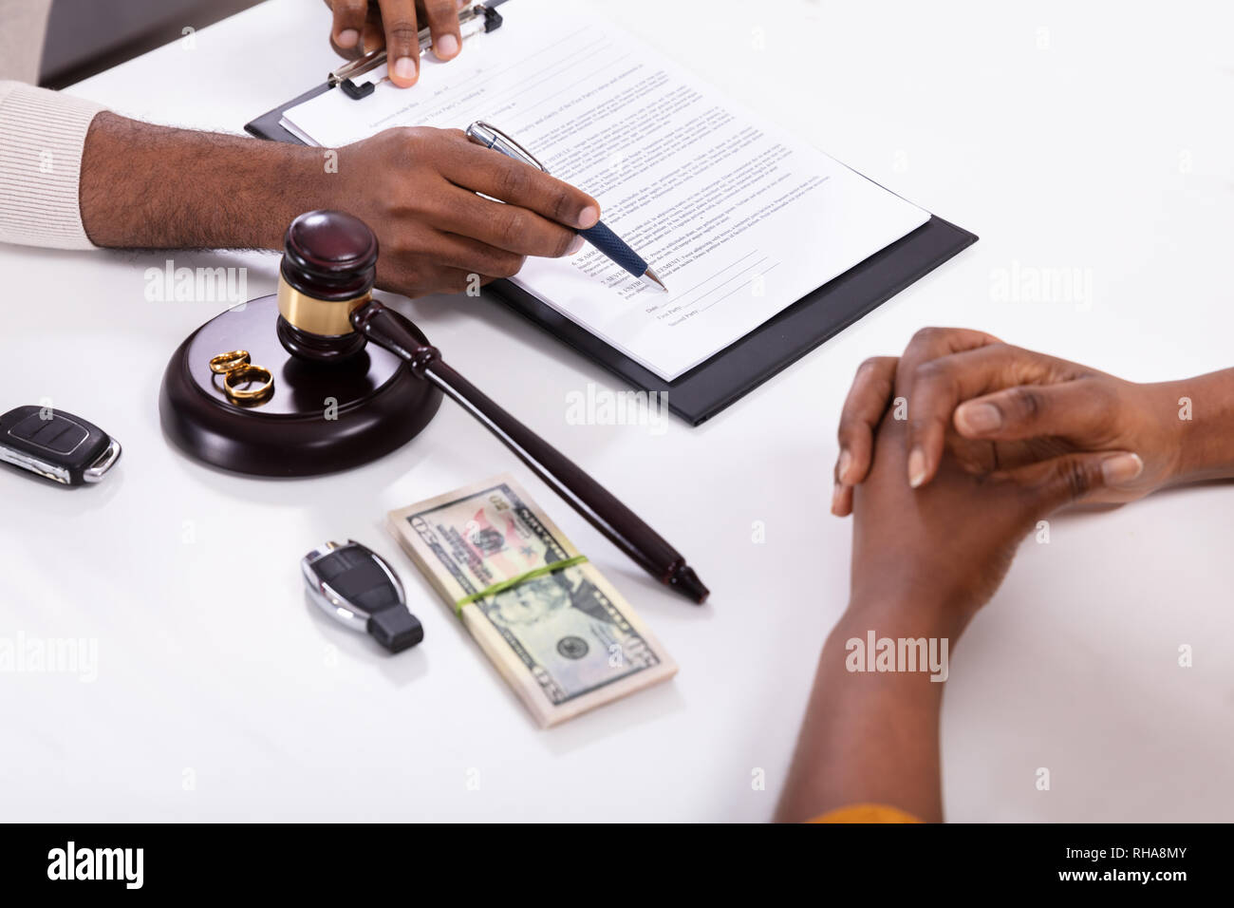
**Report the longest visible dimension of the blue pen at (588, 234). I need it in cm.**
close to 13.5 centimeters

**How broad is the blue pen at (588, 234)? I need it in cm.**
Maybe 1.2 centimeters.

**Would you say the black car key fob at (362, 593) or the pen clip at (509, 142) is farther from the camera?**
the pen clip

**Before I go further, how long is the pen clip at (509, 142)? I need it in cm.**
Looks like 4.7 centimeters.

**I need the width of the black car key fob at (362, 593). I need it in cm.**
About 3.3 centimeters, judging by the image.

